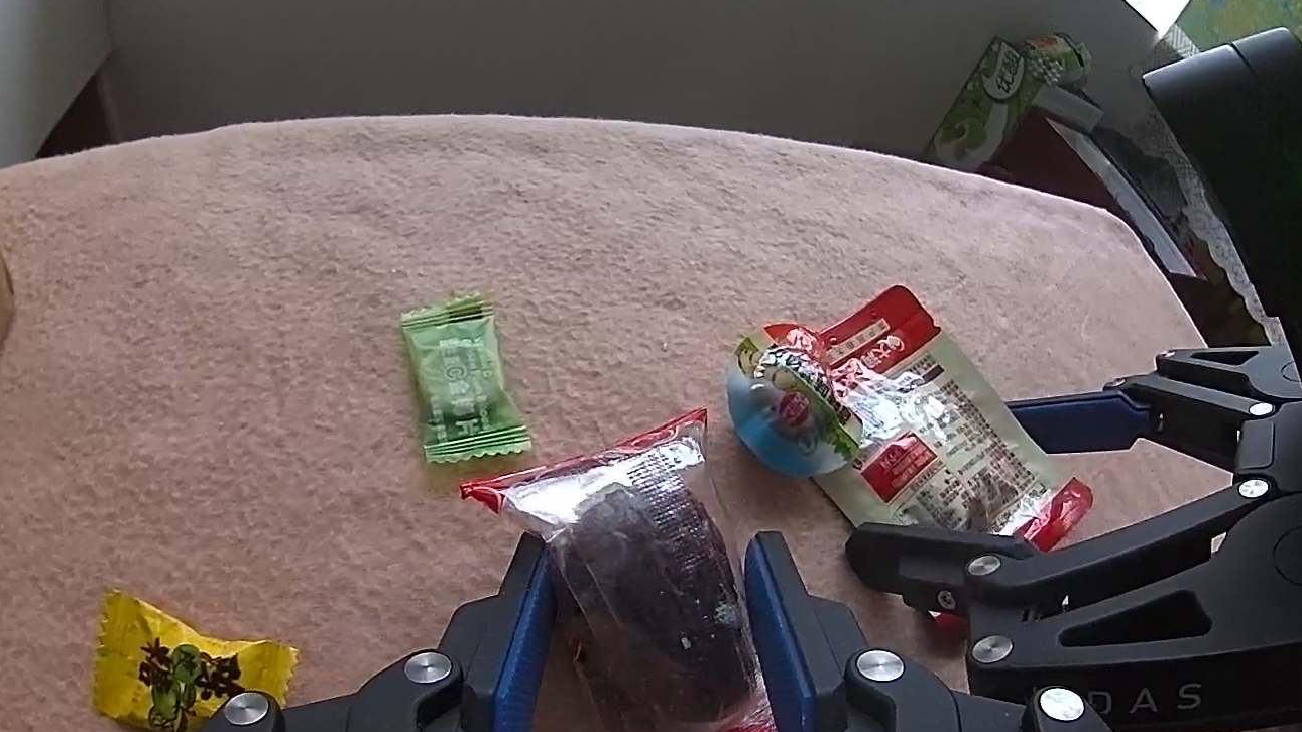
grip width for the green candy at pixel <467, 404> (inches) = 0.9
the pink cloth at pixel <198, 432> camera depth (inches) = 4.7
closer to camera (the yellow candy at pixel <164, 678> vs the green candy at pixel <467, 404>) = yellow candy
